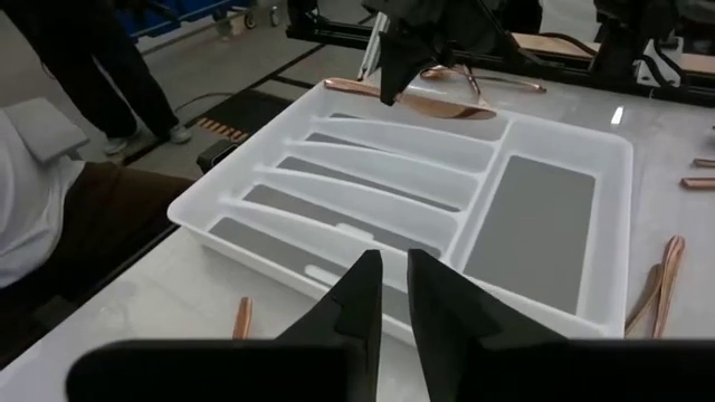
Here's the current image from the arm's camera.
Q: What's nearer the camera in this picture, the point at (469, 75) or the point at (472, 117)?
A. the point at (469, 75) B. the point at (472, 117)
A: B
Q: Is the point at (219, 24) less than 2000 mm from the camera?
A. Yes B. No
A: B
Q: Depth to the point at (432, 277), please.
A. 621 mm B. 321 mm C. 166 mm D. 86 mm
A: D
Q: Which is farther from the spot the photo was taken from, the point at (278, 236) or the point at (428, 342)?
A. the point at (278, 236) B. the point at (428, 342)
A: A
Q: please estimate depth for the point at (30, 385)
A. 185 mm B. 440 mm C. 285 mm
A: C
